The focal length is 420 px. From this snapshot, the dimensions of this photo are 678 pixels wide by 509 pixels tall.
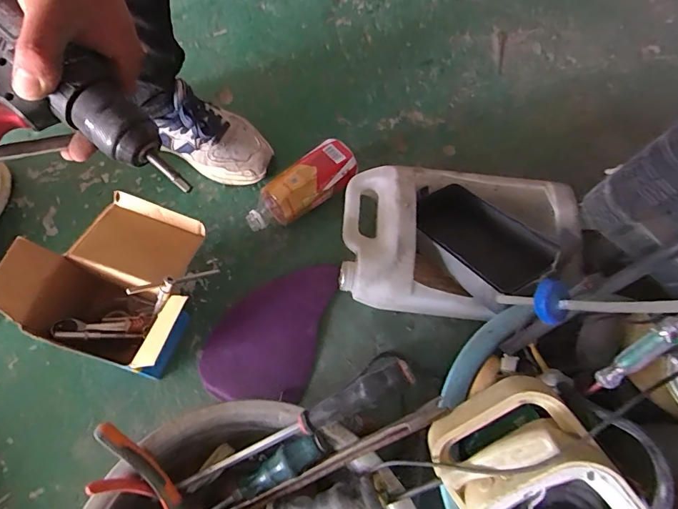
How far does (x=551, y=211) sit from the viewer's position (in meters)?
0.58

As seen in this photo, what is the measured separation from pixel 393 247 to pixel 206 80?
485 millimetres

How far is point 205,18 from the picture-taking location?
794 mm

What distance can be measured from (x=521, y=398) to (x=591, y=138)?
563 millimetres

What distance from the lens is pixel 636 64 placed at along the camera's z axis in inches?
33.53

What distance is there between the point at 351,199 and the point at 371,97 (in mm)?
268

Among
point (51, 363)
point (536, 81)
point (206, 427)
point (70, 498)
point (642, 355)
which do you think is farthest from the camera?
point (536, 81)

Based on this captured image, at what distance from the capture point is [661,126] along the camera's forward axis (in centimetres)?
70.5

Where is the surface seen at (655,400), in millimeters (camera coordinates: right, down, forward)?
(279, 130, 405)

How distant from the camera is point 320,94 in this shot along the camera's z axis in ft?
2.43

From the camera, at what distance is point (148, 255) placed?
48.0 cm

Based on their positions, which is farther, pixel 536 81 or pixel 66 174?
pixel 536 81

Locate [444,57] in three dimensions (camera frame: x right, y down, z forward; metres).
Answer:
(0.197, -0.373, 0.817)

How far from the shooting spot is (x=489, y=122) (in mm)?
773

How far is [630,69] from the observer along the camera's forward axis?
0.85 metres

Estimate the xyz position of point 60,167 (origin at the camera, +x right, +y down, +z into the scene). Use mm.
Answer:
(-451, -141, 633)

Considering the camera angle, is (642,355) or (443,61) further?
(443,61)

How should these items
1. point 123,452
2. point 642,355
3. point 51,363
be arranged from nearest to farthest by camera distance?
point 642,355 → point 123,452 → point 51,363

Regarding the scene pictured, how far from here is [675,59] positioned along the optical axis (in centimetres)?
82.7

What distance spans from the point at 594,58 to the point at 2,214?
106.1 cm

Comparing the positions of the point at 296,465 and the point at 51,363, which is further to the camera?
the point at 51,363

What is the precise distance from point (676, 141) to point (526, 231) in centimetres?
18.5

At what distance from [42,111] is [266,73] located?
54.3 cm
